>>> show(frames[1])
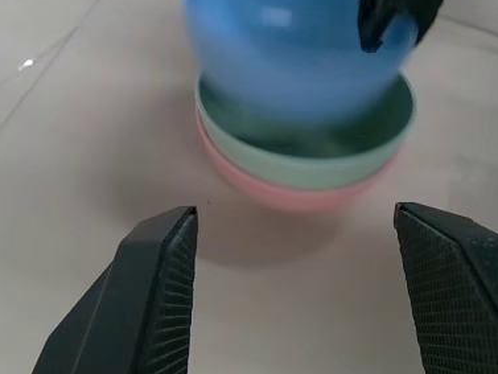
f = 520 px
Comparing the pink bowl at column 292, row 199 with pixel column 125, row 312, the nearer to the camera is pixel column 125, row 312.
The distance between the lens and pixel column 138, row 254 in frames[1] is 7 centimeters.
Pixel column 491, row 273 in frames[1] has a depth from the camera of 7 centimeters.
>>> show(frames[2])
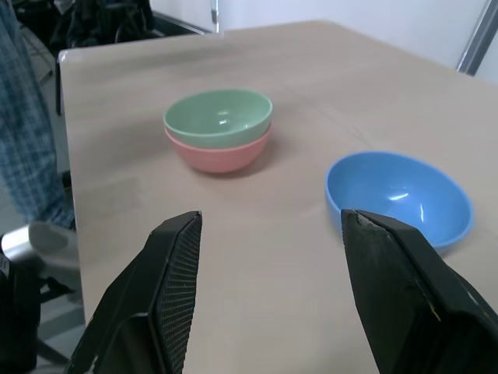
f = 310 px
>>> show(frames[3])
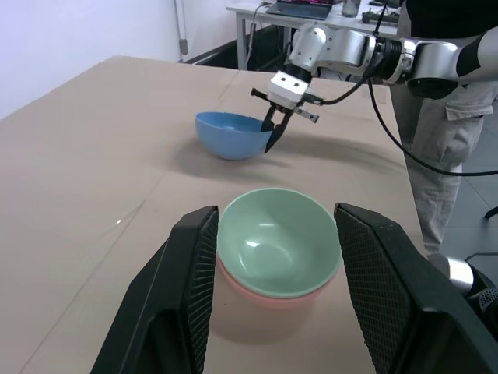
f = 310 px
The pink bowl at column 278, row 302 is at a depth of 28 centimeters.
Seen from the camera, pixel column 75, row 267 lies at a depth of 36 centimeters.
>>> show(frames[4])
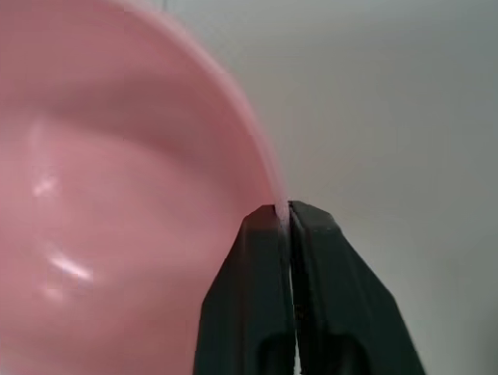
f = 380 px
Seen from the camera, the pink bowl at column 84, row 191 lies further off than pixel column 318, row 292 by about 8 centimeters.
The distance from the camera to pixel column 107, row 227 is 14 centimeters.
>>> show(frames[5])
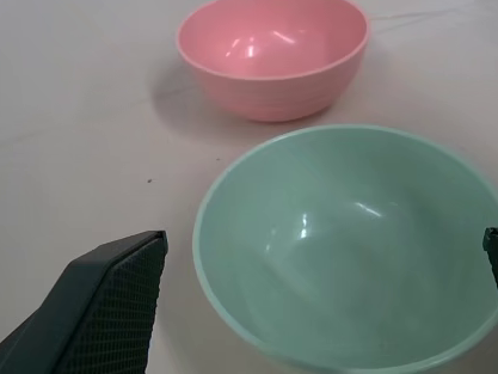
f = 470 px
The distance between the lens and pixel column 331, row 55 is 36 centimeters.
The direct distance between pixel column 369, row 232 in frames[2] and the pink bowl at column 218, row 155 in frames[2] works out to 26 centimeters.
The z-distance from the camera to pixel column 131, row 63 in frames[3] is 87 centimeters.
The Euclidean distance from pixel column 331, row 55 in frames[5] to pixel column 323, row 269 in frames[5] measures 19 centimeters.
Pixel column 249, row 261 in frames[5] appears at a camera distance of 23 centimeters.
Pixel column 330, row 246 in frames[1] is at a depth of 32 centimeters.
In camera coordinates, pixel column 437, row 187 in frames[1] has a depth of 36 centimeters.
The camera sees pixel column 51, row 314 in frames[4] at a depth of 14 centimeters.
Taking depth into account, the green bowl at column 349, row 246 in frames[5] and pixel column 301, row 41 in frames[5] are 20 centimeters apart.
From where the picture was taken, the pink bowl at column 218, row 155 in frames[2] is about 33 centimeters away.
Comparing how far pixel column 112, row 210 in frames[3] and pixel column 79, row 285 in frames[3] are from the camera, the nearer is pixel column 79, row 285 in frames[3].
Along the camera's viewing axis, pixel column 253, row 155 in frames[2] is 35 centimeters out.
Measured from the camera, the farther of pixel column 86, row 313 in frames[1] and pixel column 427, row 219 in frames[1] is pixel column 427, row 219 in frames[1].
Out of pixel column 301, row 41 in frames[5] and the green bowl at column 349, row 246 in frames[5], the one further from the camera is pixel column 301, row 41 in frames[5].
